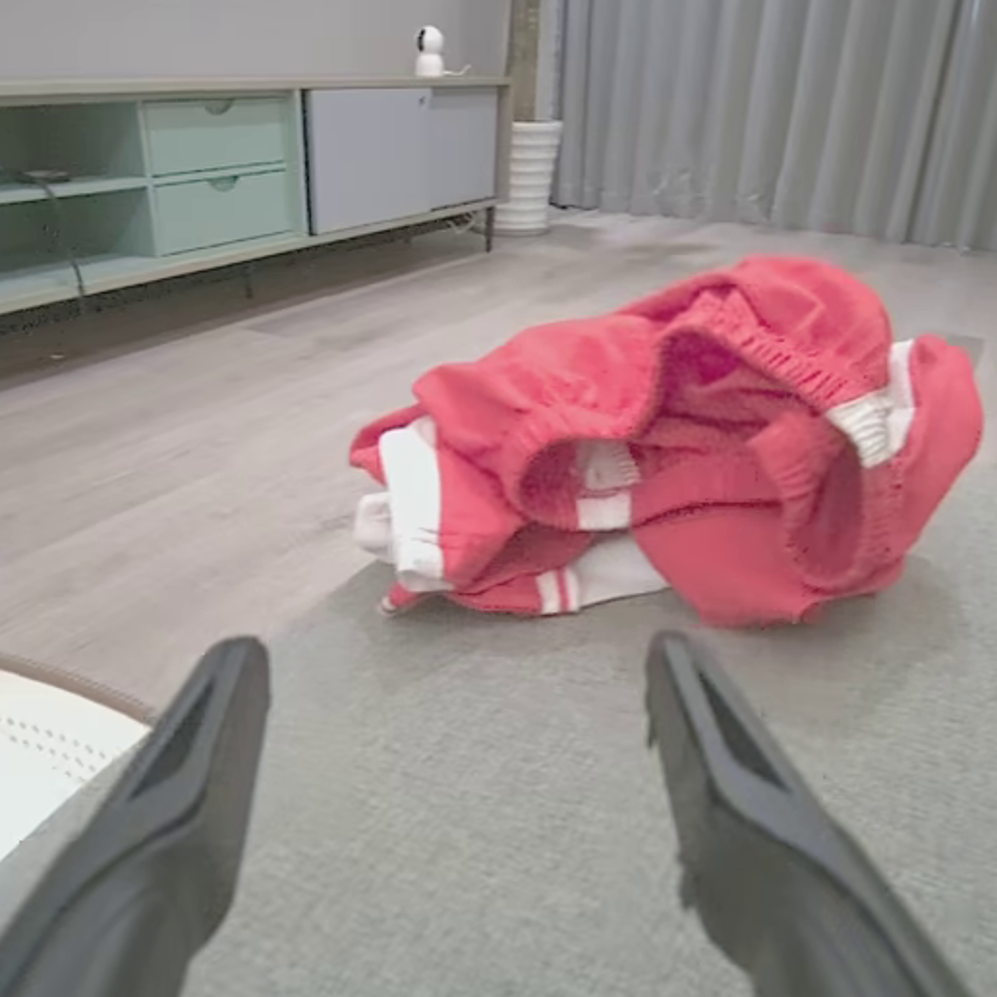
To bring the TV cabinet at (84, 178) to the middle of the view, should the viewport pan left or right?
left
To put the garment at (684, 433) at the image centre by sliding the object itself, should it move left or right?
left
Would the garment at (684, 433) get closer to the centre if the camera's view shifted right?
yes
